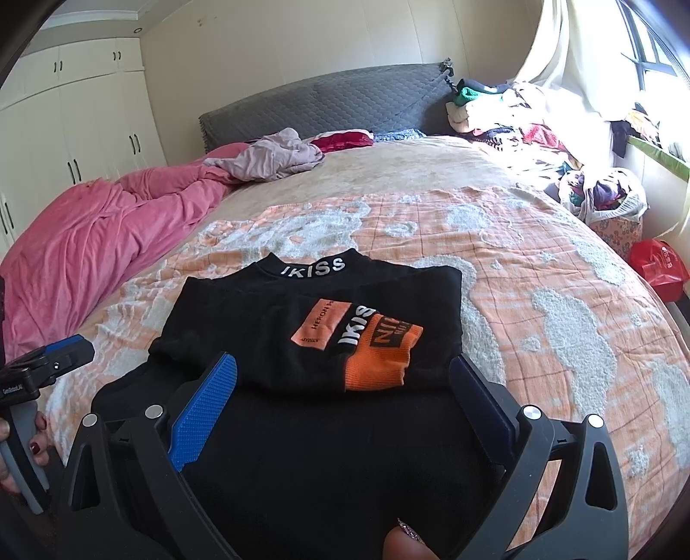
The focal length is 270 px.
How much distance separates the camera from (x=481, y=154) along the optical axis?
95.3 centimetres

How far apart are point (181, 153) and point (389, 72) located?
2189 millimetres

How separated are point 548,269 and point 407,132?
5.619ft

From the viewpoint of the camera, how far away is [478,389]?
0.081 meters

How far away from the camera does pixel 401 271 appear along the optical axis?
33.5 centimetres

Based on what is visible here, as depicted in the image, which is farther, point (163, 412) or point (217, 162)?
point (217, 162)

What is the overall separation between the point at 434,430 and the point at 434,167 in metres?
0.863

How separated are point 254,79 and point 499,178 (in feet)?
7.351

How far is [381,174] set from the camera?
83.0cm

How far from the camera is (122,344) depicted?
1.071ft

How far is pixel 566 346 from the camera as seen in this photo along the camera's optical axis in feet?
0.616

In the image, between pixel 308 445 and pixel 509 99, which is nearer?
pixel 308 445

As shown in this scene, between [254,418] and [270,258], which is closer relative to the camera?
[254,418]

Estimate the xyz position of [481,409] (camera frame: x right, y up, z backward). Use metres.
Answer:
(0.049, -0.045, -0.076)

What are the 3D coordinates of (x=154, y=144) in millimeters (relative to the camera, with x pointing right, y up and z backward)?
(-2065, 1506, -2045)

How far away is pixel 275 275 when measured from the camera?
0.376m

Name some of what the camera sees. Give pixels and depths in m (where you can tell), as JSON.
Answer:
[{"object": "grey headboard", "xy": [327, 99], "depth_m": 1.679}, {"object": "red bag", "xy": [657, 267]}, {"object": "full bag", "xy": [603, 198]}, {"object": "orange cuff", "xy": [379, 366], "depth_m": 0.212}]

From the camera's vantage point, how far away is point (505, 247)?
347 mm
